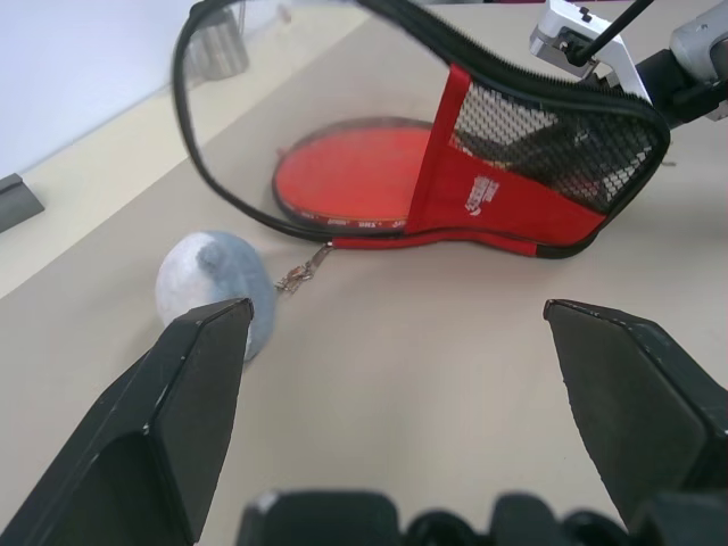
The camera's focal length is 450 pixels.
Input: Which is closer to the camera if you compare the spot at pixel [149, 389] and the spot at pixel [636, 140]?
Output: the spot at pixel [149, 389]
Input: Does the camera see the spot at pixel [288, 298] from a shorter distance than the spot at pixel [189, 287]?
Output: no
Input: So how far away from us is the spot at pixel [455, 40] in this picture?
Output: about 22.5 cm
Input: Range to the spot at pixel [629, 354]?
Output: about 7.3 cm
Input: From where this photo was taken, how far away is the spot at pixel [307, 249]?
Output: about 35.9 cm
